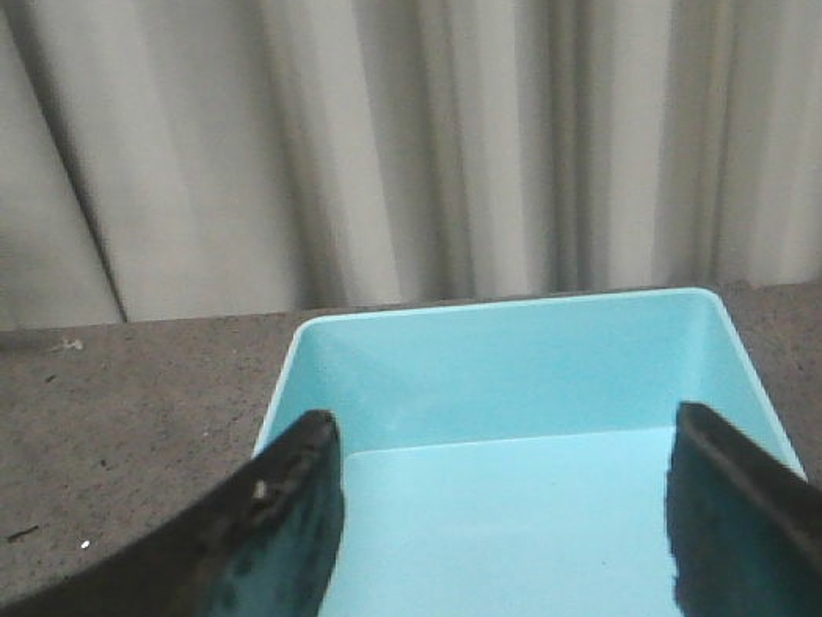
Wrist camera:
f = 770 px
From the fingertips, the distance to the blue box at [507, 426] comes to 37 centimeters.
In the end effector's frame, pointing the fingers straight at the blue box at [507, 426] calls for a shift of 1 centimeter to the right and 18 centimeters down.
